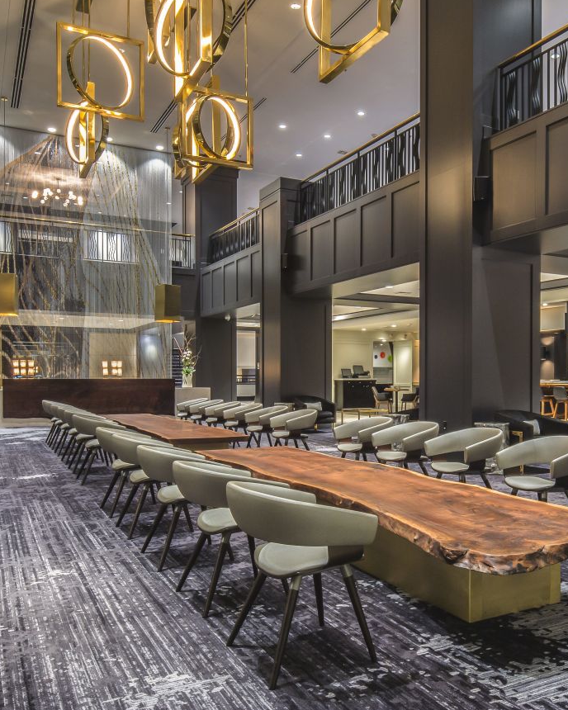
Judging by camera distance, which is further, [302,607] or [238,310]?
[238,310]

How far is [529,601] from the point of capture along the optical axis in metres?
2.89

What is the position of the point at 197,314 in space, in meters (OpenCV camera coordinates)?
(-2.34, -1.11, 15.79)

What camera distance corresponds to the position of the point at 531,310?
735cm

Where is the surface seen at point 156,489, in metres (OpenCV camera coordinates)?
(-1.29, 1.35, 5.92)

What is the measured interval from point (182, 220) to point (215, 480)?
15115 mm

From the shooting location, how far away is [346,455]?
7771 mm

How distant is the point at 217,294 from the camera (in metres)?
14.7

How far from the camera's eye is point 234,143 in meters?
5.82

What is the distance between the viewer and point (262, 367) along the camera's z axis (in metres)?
12.5

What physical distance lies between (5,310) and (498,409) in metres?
8.06

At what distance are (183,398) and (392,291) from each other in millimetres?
5252

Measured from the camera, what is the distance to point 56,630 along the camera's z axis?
2.72 m

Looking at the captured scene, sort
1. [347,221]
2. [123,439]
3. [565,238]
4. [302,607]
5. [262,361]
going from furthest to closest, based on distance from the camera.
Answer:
[262,361], [347,221], [565,238], [123,439], [302,607]

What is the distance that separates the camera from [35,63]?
35.5 feet

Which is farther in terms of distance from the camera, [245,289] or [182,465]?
[245,289]

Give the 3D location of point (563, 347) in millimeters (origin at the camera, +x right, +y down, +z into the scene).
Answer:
(7356, -214, 15523)

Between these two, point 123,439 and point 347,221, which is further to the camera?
point 347,221

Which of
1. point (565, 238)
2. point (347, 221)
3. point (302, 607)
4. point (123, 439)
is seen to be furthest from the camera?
point (347, 221)

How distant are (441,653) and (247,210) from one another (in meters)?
18.1

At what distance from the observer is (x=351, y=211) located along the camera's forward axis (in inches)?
370

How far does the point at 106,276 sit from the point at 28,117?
3958mm

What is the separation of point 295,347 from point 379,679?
9673 millimetres
